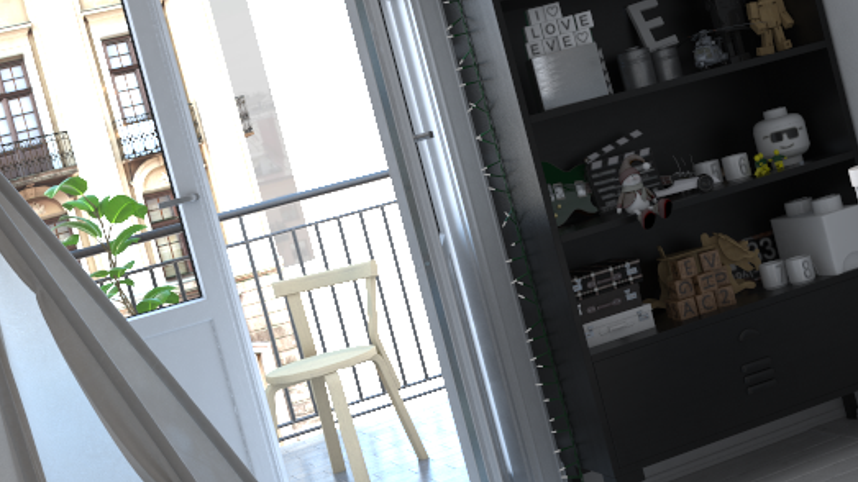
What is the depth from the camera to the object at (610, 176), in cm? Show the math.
Edge pixels: (590, 189), (651, 155)
Actual size across the view ≈ 18.7 cm
Apparent size = √((651 - 590)² + (189 - 155)²) = 70 px
Focal length ≈ 1450 px
Distance from the camera = focal length × actual size / apparent size = 1450 × 18.7 / 70 = 387.4 cm
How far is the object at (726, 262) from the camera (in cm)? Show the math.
Edge pixels: (658, 266), (761, 261)
Actual size across the view ≈ 28.0 cm
Apparent size = √((761 - 658)² + (266 - 261)²) = 103 px
Distance from the camera = focal length × actual size / apparent size = 1450 × 28.0 / 103 = 394.2 cm
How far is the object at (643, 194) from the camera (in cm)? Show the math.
Edge pixels: (621, 160), (653, 225)
Actual size across the view ≈ 18.0 cm
Apparent size = √((653 - 621)² + (225 - 160)²) = 72 px
Distance from the camera = focal length × actual size / apparent size = 1450 × 18.0 / 72 = 362.5 cm
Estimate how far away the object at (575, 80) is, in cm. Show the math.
Edge pixels: (537, 84), (604, 66)
Actual size across the view ≈ 17.6 cm
Apparent size = √((604 - 537)² + (84 - 66)²) = 69 px
Distance from the camera = focal length × actual size / apparent size = 1450 × 17.6 / 69 = 369.9 cm
